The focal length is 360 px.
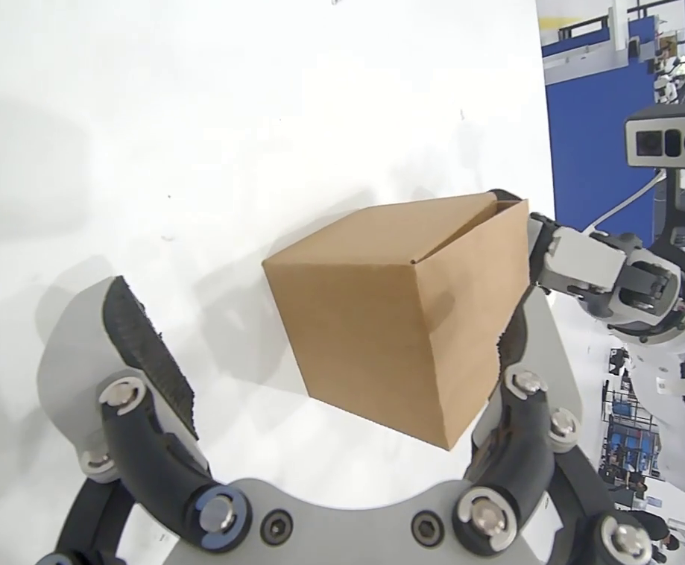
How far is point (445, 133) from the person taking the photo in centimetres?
28.9

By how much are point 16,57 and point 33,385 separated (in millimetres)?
95

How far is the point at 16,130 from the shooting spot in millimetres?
98

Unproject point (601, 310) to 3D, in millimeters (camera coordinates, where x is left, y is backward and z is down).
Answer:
(-150, -198, 16)

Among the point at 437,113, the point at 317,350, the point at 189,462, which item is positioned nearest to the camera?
the point at 189,462

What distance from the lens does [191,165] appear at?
13.7 centimetres

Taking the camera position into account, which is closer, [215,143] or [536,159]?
[215,143]

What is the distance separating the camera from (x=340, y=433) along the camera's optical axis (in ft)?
0.69

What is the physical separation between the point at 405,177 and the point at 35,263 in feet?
0.69

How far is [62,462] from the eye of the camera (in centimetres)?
11.0

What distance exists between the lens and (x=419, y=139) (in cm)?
25.9

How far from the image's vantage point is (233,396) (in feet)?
0.51

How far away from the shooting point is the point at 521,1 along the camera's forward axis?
41.0 centimetres

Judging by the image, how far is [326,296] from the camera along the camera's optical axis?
14.3cm

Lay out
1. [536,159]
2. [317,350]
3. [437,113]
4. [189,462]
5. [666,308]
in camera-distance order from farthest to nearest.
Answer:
[536,159]
[437,113]
[666,308]
[317,350]
[189,462]

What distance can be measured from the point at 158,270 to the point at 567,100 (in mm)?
1175

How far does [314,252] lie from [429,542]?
11.2cm

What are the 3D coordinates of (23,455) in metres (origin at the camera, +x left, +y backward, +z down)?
(0.095, -0.102, 0.051)

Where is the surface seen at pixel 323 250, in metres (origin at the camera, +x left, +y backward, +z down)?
(0.008, -0.151, -0.014)

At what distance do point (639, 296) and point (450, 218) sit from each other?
13.6 centimetres

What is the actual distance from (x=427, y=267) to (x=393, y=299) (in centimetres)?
1.6

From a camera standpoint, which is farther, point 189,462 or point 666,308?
point 666,308
